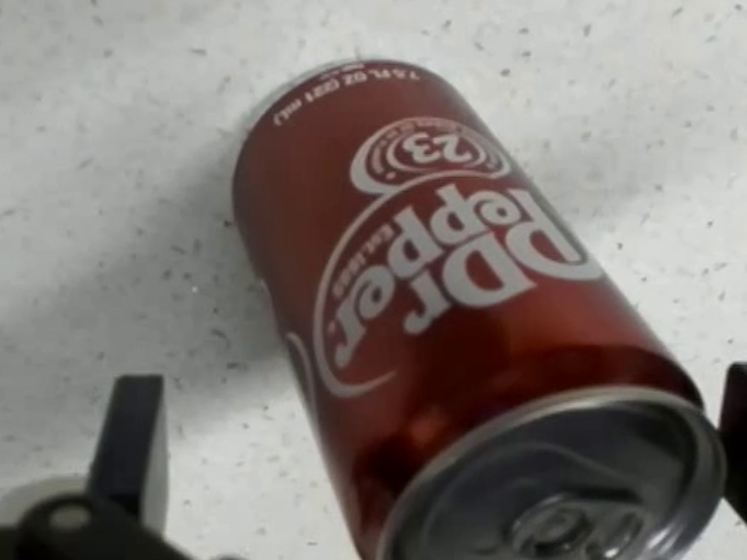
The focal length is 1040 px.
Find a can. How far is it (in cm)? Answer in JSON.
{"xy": [512, 424], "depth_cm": 14.0}
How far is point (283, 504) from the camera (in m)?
0.297
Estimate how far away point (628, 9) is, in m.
0.222
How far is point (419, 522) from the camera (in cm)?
14.6
